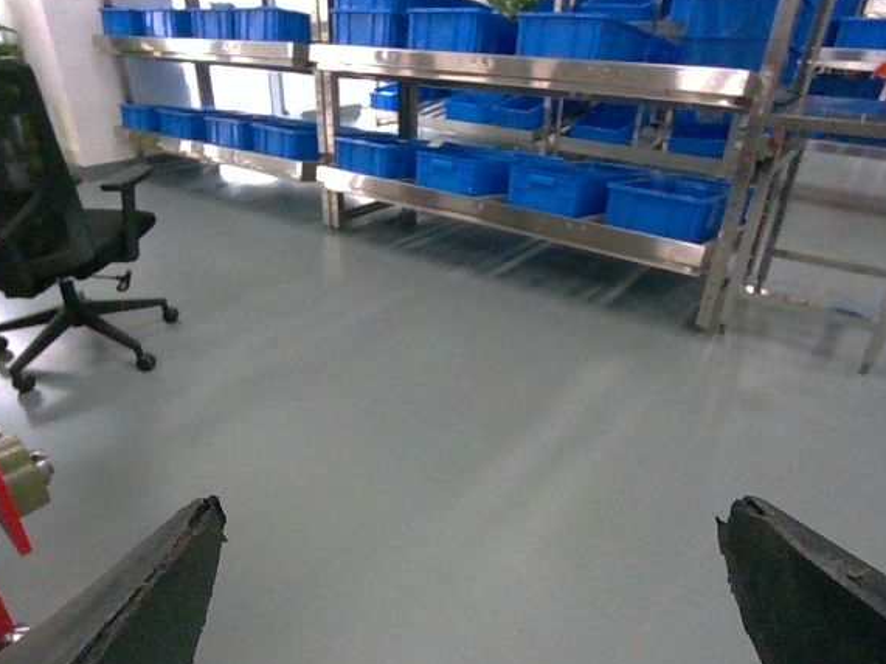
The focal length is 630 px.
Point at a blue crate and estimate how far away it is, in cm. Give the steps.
Pixel: (678, 207)
Edges: (608, 200), (724, 213)
Apparent size = √((724 - 608)² + (213 - 200)²) = 117 px
Actual size ≈ 41.3 cm
Depth = focal length · actual size / apparent size = 630 · 41.3 / 117 = 222.4 cm
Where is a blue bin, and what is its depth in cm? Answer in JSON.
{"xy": [356, 27], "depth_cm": 267.3}
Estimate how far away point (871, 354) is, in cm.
209.4
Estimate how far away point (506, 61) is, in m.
2.284
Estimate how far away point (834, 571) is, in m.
0.081
